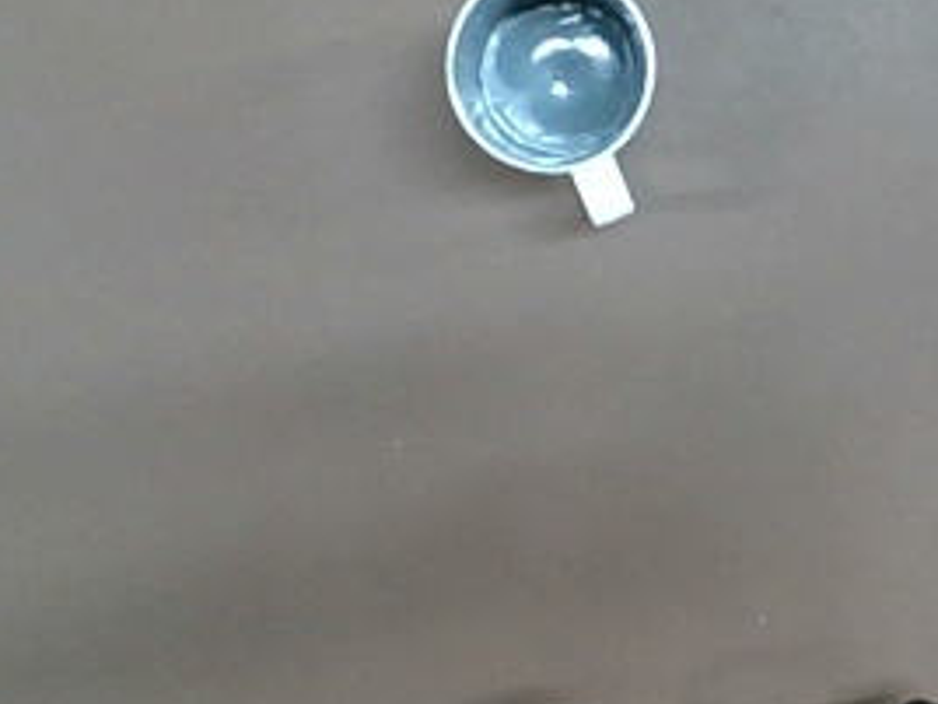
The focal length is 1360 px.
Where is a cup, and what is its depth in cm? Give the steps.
Position in the image: (547, 61)
Endpoints: (446, 70), (646, 105)
Apparent span = √((646 − 446)² + (105 − 70)²) = 203 px
Real span ≈ 8.6 cm
Depth = focal length × real span ÷ apparent span = 1360 × 8.6 ÷ 203 = 57.6 cm
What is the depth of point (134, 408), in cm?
63.8
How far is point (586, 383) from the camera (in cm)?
63.8
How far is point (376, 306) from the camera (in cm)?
63.3
